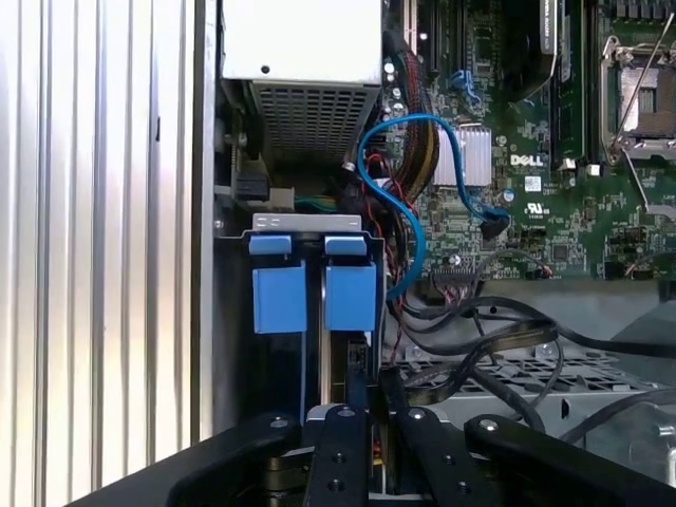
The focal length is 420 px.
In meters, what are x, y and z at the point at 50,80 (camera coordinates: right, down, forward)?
(-0.208, -0.129, 0.300)

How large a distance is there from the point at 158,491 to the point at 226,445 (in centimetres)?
1.9

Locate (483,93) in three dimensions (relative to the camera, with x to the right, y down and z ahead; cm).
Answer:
(11.1, -12.7, 31.8)

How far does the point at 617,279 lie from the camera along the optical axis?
0.325 m

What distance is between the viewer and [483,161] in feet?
1.017

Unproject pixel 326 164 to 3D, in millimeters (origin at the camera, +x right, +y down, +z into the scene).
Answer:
(-7, -65, 287)

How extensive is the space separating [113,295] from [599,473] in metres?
0.308

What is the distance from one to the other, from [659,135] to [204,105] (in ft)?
1.164

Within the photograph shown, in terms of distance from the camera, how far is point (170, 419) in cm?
30.4

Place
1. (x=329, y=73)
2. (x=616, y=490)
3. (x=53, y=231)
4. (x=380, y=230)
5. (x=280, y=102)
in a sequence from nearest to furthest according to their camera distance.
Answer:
(x=616, y=490), (x=329, y=73), (x=280, y=102), (x=380, y=230), (x=53, y=231)

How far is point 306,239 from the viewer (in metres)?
0.173

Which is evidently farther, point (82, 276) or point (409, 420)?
point (82, 276)

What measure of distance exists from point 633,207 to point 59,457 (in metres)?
0.473

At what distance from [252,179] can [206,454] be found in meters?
0.123

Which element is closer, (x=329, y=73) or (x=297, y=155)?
(x=329, y=73)

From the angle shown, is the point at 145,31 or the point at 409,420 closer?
the point at 409,420

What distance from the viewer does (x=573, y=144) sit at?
0.300 metres

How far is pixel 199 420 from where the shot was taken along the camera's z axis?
15.4cm

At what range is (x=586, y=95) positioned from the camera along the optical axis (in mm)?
301

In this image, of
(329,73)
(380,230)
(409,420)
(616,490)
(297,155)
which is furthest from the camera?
(297,155)

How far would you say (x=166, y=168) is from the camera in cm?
30.9

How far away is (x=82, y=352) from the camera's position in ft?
0.979

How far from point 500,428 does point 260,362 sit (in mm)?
215
